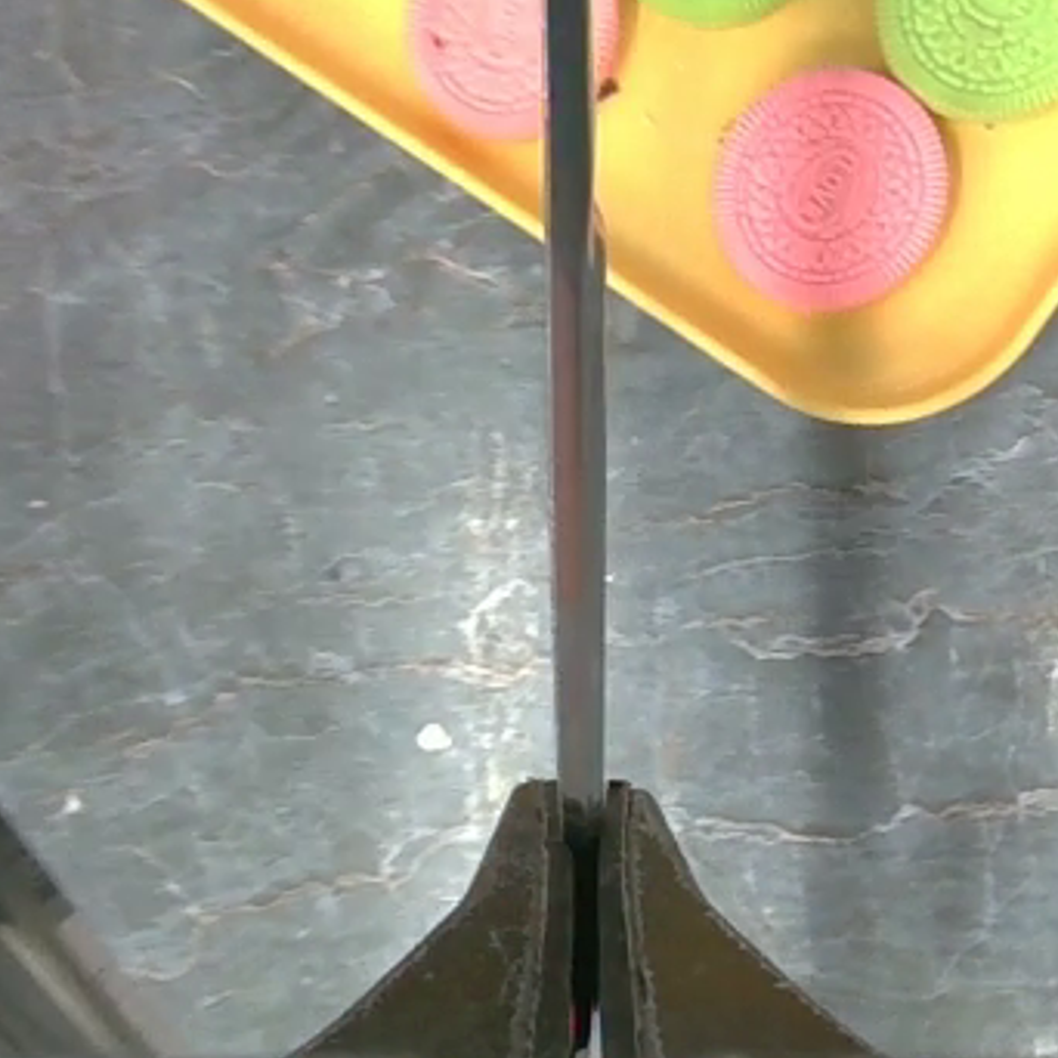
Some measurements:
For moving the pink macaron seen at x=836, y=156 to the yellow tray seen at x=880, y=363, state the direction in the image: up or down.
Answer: Down
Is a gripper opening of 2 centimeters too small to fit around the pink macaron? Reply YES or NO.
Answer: YES
